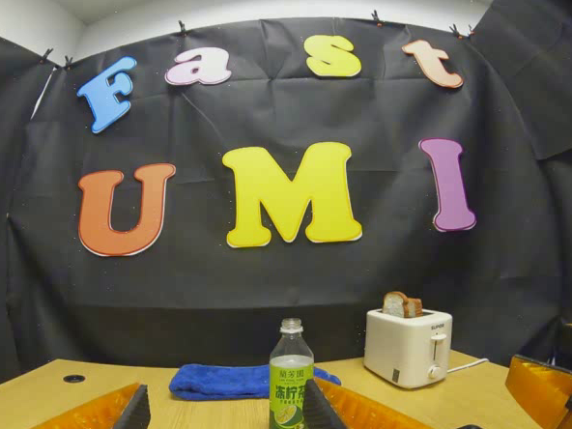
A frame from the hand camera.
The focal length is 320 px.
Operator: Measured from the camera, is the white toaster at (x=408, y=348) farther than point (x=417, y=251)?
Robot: Nope
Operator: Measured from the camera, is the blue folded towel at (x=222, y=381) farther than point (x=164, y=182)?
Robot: Nope
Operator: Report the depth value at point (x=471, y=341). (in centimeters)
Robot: About 68.9 cm from the camera.
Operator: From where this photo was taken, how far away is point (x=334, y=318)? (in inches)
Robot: Its depth is about 27.3 in.
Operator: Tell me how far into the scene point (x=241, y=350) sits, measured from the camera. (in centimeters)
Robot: Approximately 67.0 cm.
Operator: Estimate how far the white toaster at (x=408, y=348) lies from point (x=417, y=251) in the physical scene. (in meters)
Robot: I'd say 0.319 m.
